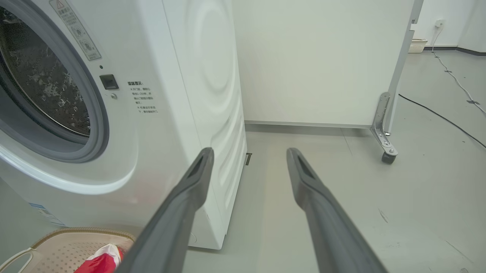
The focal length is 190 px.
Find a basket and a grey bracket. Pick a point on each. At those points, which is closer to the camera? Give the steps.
Basket: pixel (61, 250), depth ≈ 45.3 cm
Grey bracket: pixel (377, 126), depth ≈ 81.8 cm
Comparison: 45.3 < 81.8
Closer: basket
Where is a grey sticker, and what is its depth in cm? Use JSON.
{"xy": [68, 19], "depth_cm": 22.9}
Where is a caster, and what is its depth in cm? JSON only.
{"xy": [387, 158], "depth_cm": 71.0}
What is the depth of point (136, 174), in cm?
35.4
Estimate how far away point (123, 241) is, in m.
0.436
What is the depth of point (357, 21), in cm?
61.3
